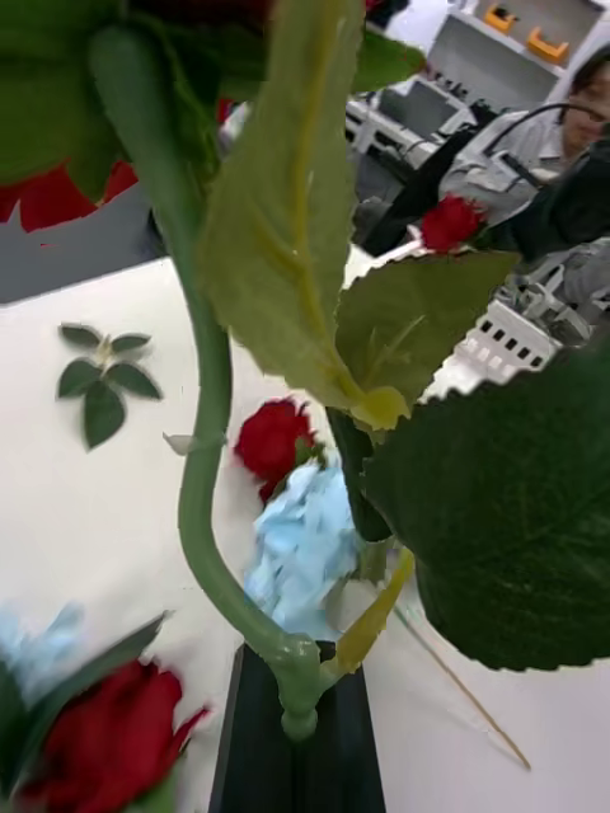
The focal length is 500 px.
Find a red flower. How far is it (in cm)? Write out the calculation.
Location: (123, 734)
Endpoints: (62, 713), (162, 778)
Size in the image = sqrt((162 - 62)^2 + (778 - 713)^2) = 119 px
Physical size: about 6.3 cm
Depth = focal length * physical size / size in the image = 500 * 6.3 / 119 = 26.5 cm
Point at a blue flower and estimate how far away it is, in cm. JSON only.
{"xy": [304, 543], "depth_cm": 33.8}
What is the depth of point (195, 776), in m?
0.29
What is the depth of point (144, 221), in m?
2.36
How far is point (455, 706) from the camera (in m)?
0.40
